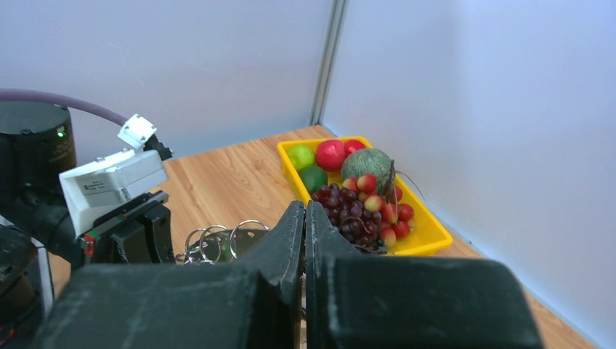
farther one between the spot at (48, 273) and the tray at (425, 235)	the tray at (425, 235)
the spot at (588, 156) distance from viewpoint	50.2 cm
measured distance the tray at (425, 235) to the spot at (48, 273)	67.1 cm
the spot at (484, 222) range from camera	66.7 cm
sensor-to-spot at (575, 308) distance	56.8 cm
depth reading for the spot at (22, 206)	24.4 cm
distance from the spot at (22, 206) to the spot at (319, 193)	44.0 cm
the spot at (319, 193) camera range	60.6 cm
